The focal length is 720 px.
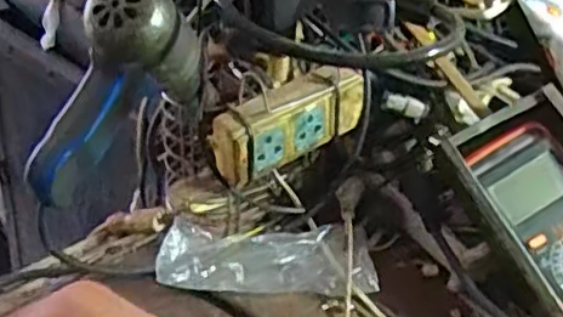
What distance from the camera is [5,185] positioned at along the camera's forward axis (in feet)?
3.975

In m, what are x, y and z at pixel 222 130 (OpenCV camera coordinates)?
(-0.046, -0.022, 0.554)

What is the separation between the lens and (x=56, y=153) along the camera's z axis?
1.454 feet

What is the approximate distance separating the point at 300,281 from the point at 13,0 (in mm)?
689

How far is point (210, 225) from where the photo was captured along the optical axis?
0.643 m

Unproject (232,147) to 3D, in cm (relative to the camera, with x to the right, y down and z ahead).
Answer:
(-3.8, -0.9, 54.9)

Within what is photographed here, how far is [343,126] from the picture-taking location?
610mm

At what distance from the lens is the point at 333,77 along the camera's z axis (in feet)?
1.892

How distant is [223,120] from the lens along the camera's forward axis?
1.820ft

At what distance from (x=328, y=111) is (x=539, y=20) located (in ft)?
0.878

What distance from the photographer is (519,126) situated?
0.595m

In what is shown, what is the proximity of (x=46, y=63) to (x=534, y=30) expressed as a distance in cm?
60.4

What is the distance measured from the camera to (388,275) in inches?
24.76

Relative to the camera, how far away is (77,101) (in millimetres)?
454

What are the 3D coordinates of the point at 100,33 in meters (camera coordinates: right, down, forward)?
(-0.117, -0.080, 0.449)
